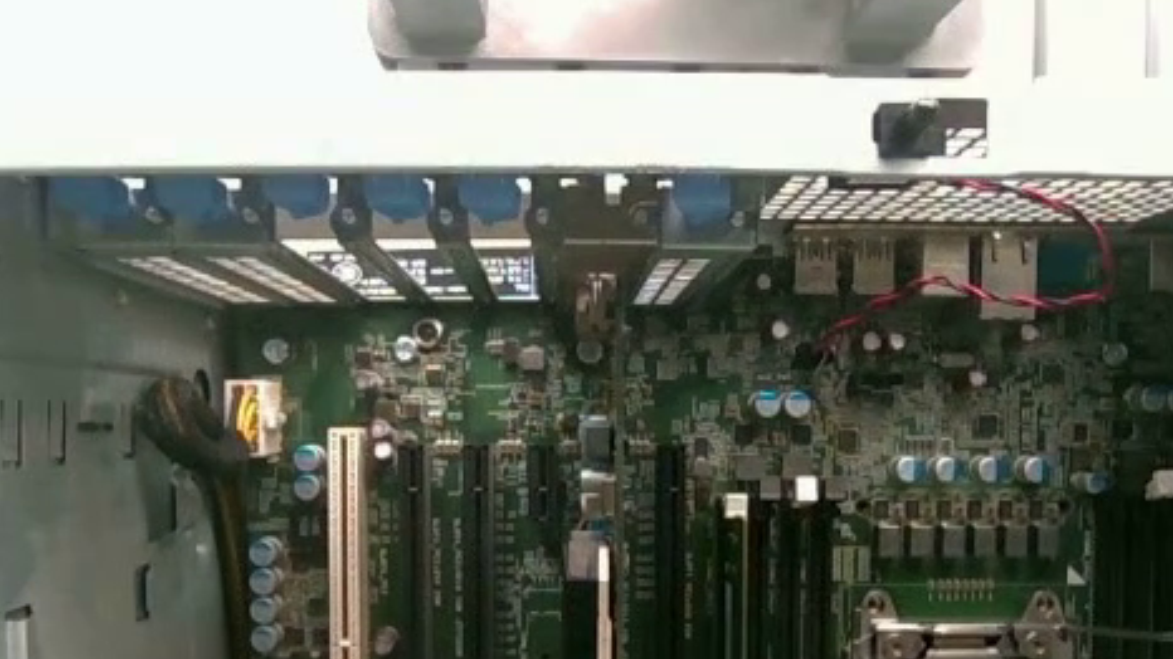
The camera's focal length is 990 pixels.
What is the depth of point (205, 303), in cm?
29.2
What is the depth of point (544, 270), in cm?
24.1
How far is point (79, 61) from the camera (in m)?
0.33
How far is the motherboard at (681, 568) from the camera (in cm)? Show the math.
Physical size ≈ 27.4 cm
Endpoints: (253, 564), (1104, 573)
Apparent size = sqrt((1104 - 253)^2 + (573 - 564)^2) = 851 px
Depth = focal length * physical size / apparent size = 990 * 27.4 / 851 = 31.9 cm
